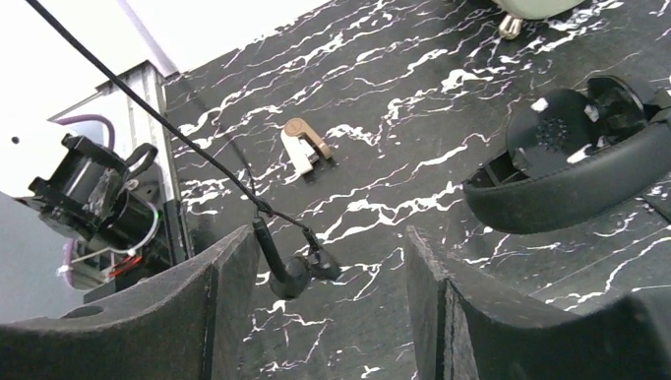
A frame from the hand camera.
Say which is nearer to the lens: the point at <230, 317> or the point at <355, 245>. the point at <230, 317>
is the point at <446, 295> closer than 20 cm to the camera yep
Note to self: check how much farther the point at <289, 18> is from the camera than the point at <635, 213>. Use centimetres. 29.5 cm
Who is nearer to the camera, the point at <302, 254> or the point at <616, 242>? the point at <616, 242>
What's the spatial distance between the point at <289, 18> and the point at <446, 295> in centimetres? 63.8 cm
